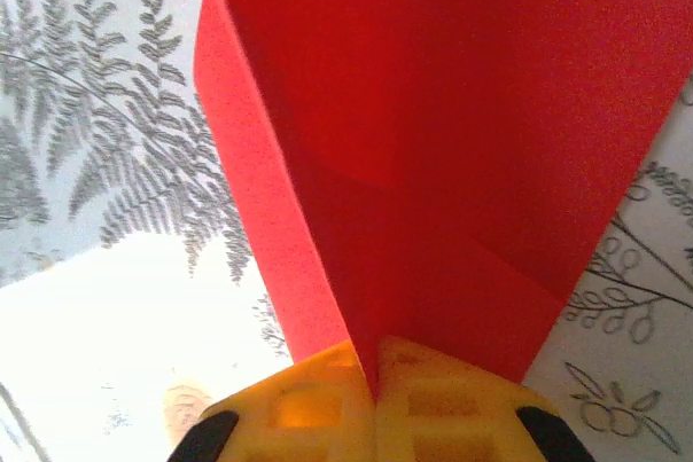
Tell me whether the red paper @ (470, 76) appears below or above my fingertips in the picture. Above.
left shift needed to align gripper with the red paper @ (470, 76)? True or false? False.
